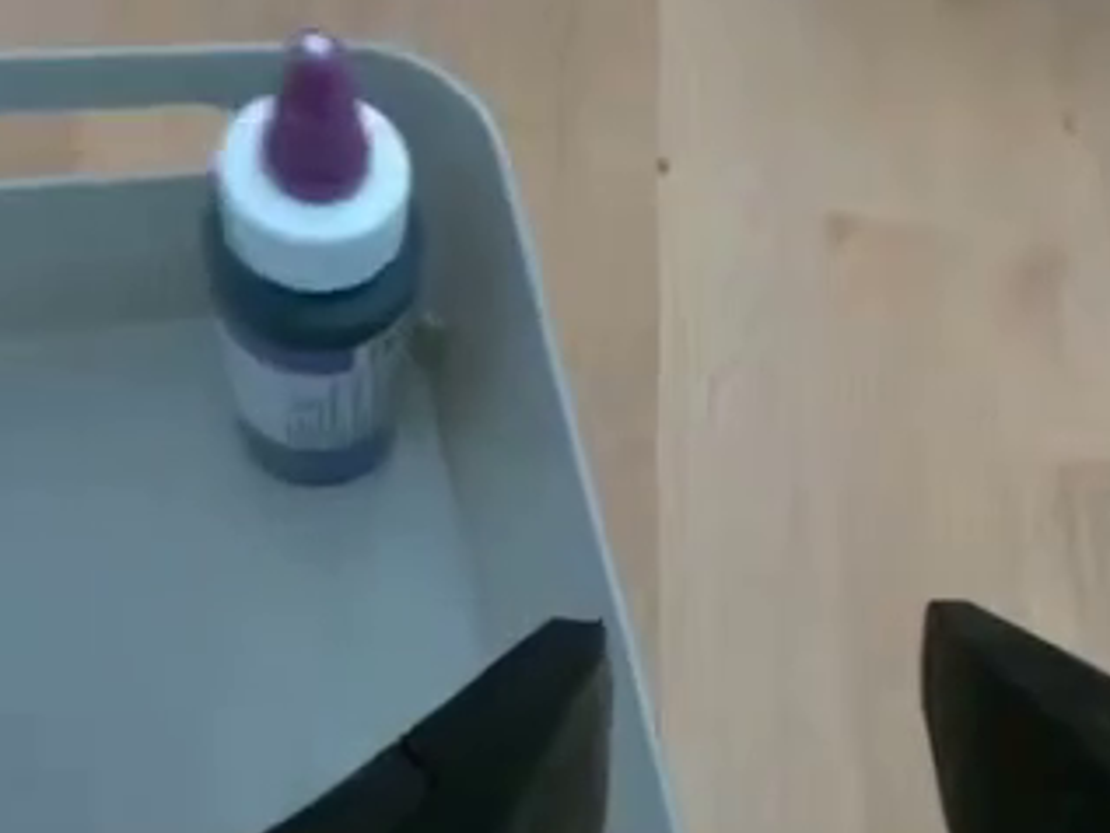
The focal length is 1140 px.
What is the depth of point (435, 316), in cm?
24.1
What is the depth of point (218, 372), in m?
0.25
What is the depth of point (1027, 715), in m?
0.08
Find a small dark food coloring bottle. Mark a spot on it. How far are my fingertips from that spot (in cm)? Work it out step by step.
Where the fingertips would meet: pixel (771, 645), depth ~ 10.9 cm
Small dark food coloring bottle: pixel (309, 239), depth ~ 16.7 cm
Forward = object depth - fingertip depth = 16.7 - 10.9 = 5.8 cm
Right of the fingertips ~ -6.2 cm
Down from the fingertips ~ -5.0 cm
Total distance = sqrt(forward**2 + right**2 + down**2) = sqrt(5.8**2 + (-6.2)**2 + (-5.0)**2) = 9.9 cm
